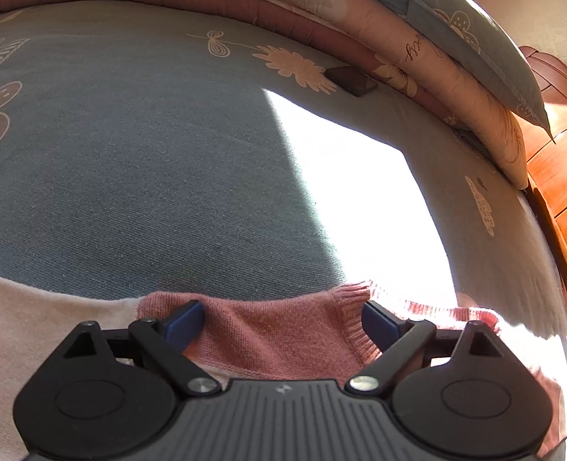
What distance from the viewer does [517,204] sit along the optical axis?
57.2 cm

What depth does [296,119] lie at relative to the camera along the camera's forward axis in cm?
29.5

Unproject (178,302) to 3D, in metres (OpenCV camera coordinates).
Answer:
(-0.055, 0.038, 0.134)

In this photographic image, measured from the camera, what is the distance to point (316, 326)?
0.551 ft

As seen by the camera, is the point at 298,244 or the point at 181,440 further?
the point at 298,244

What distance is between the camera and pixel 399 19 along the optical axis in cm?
42.3

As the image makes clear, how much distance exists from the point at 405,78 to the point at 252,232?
0.596 m

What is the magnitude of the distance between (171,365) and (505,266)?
474 millimetres

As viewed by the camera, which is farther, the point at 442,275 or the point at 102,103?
the point at 442,275

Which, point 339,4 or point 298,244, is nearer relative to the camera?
point 298,244

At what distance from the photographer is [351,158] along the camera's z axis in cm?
29.4

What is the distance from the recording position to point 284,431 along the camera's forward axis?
0.044 meters

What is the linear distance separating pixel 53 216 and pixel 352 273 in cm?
22.2

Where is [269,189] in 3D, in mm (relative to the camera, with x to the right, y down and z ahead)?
(-11, -33, 221)

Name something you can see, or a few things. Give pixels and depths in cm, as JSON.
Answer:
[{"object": "blue bed", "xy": [156, 166], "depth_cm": 18.8}]

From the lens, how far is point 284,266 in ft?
0.619

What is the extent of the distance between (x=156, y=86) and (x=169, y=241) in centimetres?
18.8

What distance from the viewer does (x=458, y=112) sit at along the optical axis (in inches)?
22.00
